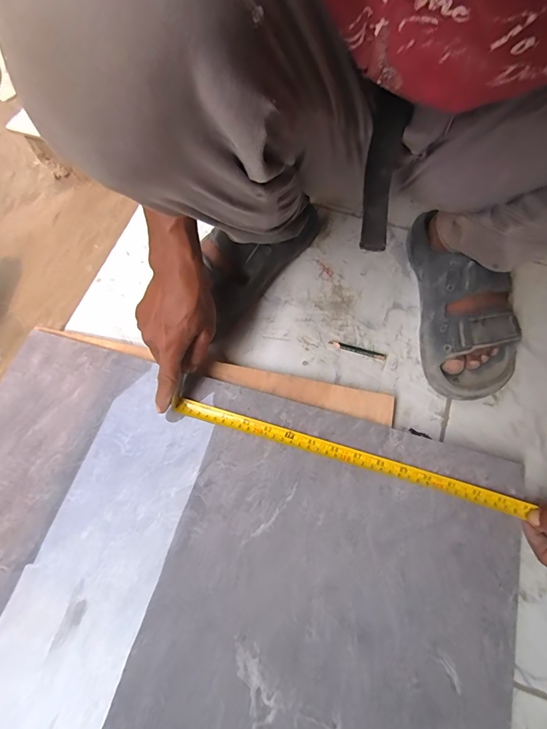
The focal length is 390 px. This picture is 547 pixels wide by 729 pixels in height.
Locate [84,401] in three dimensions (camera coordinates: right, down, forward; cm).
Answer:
(-22.0, 4.3, 45.2)

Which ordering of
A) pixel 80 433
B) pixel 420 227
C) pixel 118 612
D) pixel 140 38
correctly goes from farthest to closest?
1. pixel 420 227
2. pixel 80 433
3. pixel 118 612
4. pixel 140 38

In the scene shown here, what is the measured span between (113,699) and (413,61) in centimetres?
54.0

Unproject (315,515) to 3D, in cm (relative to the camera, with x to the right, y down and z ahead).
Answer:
(4.4, 15.7, 40.4)

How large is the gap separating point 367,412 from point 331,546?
149mm

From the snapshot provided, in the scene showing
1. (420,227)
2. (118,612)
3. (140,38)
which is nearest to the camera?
(140,38)

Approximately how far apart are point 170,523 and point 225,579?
7.9 centimetres

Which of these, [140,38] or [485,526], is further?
[485,526]

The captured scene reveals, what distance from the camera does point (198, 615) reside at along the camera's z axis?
0.374 m

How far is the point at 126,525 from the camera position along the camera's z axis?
1.321 feet

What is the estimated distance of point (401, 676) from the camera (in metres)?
0.354

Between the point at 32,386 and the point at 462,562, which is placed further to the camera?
the point at 32,386

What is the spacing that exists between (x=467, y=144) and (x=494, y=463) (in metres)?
0.316

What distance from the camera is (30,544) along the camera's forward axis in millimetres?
397

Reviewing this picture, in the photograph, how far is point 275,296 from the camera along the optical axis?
0.532 m

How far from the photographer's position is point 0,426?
44.5cm

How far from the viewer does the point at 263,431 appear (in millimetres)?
435

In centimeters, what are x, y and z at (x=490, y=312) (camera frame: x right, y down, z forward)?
(25.3, -6.1, 45.4)

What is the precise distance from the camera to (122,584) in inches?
15.02

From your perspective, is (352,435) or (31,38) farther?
(352,435)

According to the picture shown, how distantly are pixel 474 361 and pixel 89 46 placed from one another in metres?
0.458

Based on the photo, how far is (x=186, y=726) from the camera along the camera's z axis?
1.132 ft

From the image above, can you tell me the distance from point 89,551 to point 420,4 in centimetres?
49.8
